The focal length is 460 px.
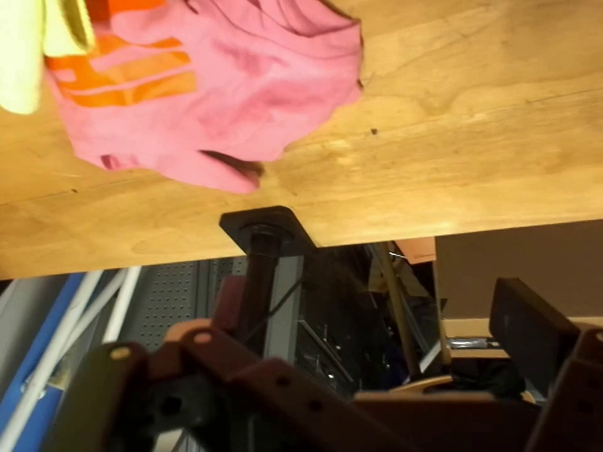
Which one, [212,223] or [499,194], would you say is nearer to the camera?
[499,194]

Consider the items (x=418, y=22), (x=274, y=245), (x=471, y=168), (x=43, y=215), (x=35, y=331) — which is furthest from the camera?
(x=35, y=331)

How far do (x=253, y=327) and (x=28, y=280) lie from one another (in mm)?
1246

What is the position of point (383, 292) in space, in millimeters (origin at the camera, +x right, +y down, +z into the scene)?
(396, 323, 2256)

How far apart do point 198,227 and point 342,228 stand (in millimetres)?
150

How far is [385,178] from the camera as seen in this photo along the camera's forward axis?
0.38 metres

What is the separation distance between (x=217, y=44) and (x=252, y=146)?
84 mm

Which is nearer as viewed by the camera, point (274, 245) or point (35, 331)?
point (274, 245)

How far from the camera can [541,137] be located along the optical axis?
1.062 feet

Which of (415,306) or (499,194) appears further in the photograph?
(415,306)

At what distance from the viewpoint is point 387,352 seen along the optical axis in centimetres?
244.4

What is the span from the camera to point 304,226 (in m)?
0.46

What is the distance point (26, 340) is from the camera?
131.6cm

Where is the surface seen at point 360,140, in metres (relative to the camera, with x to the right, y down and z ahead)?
(0.043, -0.064, 0.343)

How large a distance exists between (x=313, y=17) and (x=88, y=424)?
0.23 meters

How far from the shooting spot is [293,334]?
3.863 ft

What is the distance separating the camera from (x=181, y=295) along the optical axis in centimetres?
115.6

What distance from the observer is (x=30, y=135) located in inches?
14.84

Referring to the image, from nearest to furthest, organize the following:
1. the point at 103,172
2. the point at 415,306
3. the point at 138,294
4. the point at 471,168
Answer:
the point at 471,168, the point at 103,172, the point at 138,294, the point at 415,306

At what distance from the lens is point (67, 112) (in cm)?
29.8

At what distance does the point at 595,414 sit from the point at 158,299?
1211 mm

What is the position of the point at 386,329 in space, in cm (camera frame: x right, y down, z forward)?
(46.4, 56.7, 254.1)

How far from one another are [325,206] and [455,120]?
5.61 inches
